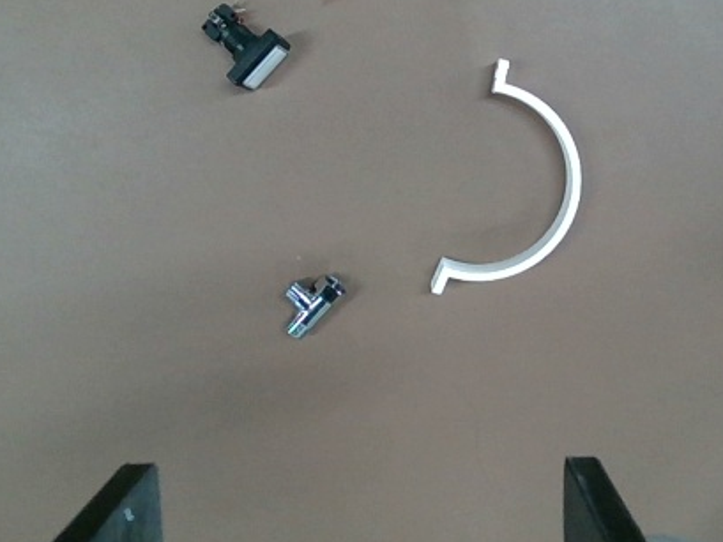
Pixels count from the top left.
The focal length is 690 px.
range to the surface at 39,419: 0.638 meters
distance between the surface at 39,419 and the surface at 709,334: 0.590 meters
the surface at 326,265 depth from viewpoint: 0.583 meters
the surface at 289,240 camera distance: 0.581 meters
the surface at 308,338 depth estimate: 0.599 meters
